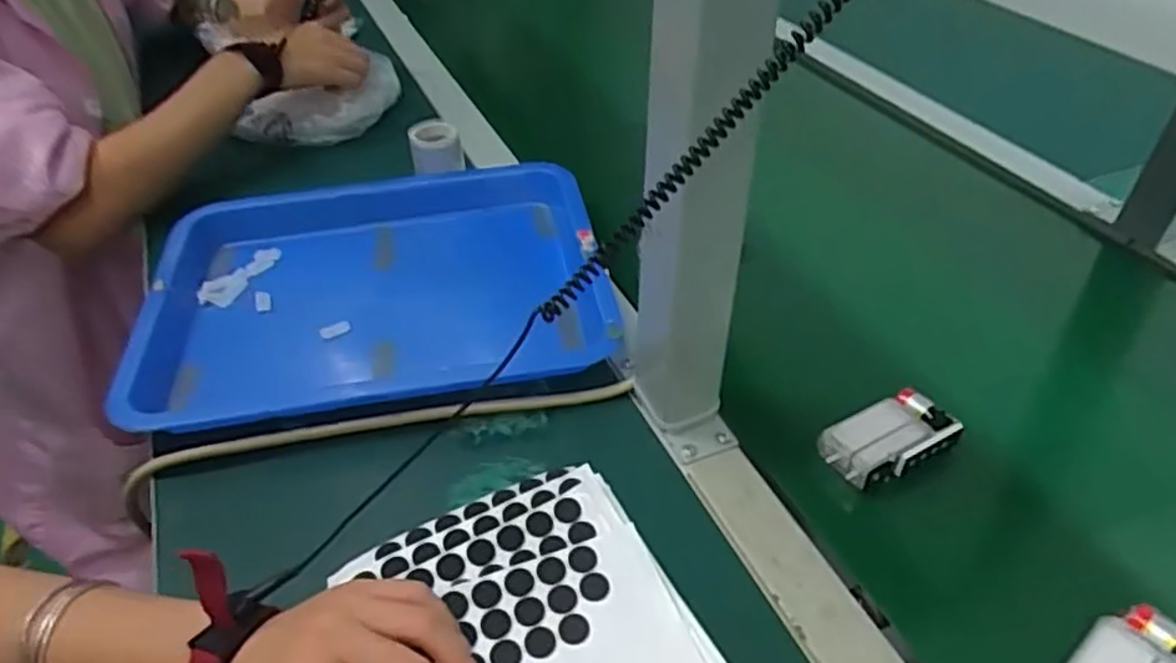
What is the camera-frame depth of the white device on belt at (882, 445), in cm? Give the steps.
Opposite edges: (832, 468), (944, 411)
Physical size across the view: about 7.4 cm
Size in pixels = sqrt((944 - 832)^2 + (468 - 411)^2) = 126 px
Focal length: about 780 px
Depth = focal length * physical size / size in pixels = 780 * 7.4 / 126 = 45.8 cm
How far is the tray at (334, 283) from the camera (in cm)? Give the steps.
Opposite edges: (108, 391), (618, 311)
Physical size across the view: about 37.9 cm
Size in pixels = sqrt((618 - 108)^2 + (391 - 311)^2) = 516 px
Depth = focal length * physical size / size in pixels = 780 * 37.9 / 516 = 57.3 cm
